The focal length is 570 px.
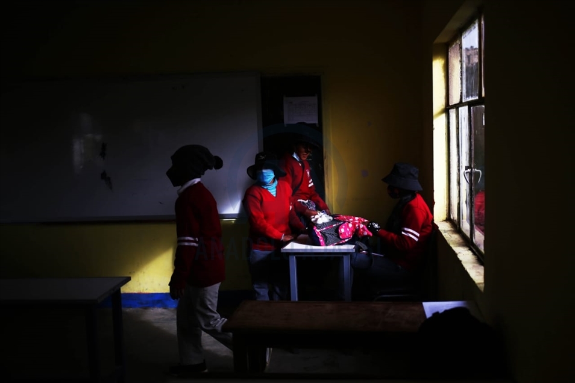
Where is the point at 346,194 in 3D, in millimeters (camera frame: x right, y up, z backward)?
(544, -30, -5273)

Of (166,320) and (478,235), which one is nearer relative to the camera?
(478,235)

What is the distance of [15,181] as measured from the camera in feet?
18.3

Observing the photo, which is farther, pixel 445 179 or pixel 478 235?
pixel 445 179

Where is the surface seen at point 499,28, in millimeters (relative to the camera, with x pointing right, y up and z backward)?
(807, 624, -2191)

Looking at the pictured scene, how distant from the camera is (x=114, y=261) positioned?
5.55 meters

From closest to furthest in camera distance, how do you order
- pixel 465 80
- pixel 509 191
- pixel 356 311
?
pixel 509 191
pixel 356 311
pixel 465 80

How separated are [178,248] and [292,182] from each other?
161 cm

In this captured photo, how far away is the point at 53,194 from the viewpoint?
5.54m

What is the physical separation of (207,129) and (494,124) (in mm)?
3409

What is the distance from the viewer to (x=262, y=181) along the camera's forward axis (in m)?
4.49

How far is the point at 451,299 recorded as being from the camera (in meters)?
3.72

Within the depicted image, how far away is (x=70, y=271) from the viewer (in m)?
5.62

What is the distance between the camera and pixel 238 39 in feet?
17.2

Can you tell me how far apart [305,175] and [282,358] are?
1.64 m

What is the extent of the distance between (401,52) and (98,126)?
288 centimetres

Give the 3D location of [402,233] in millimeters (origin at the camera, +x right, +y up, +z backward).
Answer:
(824, -305, -4125)

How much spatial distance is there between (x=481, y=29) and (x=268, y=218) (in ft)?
7.19

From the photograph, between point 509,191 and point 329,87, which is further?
point 329,87

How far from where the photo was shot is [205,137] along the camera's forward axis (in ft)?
17.5

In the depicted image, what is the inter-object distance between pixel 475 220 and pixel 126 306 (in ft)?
11.7

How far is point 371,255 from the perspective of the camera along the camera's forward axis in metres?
4.27

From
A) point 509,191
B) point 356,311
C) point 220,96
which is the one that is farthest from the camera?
point 220,96
